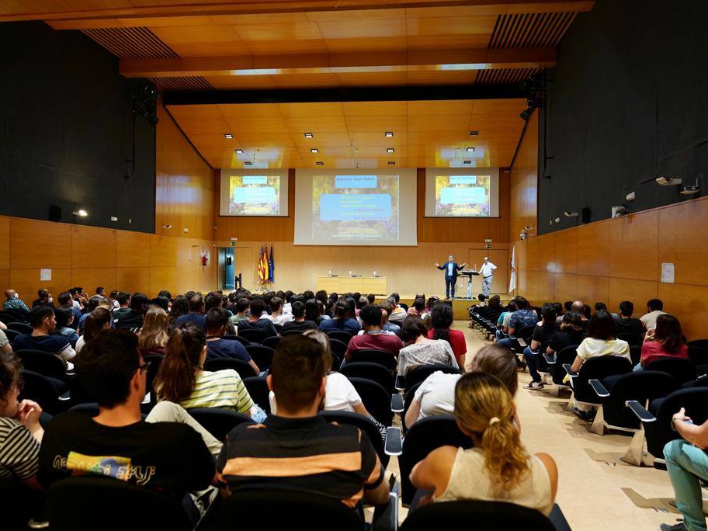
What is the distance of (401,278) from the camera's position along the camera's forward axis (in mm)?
18908

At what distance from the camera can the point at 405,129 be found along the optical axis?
15333mm

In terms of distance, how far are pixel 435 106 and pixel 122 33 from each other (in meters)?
8.27

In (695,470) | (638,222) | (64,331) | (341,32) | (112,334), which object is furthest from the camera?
(341,32)

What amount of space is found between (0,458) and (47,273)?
31.5 ft

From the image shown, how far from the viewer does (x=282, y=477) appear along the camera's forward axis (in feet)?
4.61

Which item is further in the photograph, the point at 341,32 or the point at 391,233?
the point at 391,233

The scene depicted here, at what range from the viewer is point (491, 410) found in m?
1.47

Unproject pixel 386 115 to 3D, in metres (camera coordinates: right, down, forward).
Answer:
(0.99, -4.59, 14.56)

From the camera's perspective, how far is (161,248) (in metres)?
14.6

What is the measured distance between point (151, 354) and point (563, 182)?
33.1 ft

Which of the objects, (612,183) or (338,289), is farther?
(338,289)

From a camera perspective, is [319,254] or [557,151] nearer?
[557,151]

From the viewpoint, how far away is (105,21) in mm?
9363

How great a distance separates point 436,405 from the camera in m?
2.42

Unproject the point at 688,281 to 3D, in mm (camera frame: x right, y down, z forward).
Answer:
(4085, 194, 5757)

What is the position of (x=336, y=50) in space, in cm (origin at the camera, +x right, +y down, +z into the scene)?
(-42, -520, 1156)

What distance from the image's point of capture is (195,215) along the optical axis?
57.3ft

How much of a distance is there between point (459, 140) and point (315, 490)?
15.7 meters

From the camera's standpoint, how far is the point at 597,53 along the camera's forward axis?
8.74 metres

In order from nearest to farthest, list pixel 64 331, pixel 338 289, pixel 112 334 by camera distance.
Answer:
pixel 112 334 < pixel 64 331 < pixel 338 289

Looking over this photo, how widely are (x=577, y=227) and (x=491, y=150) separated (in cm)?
748

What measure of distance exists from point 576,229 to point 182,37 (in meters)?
9.78
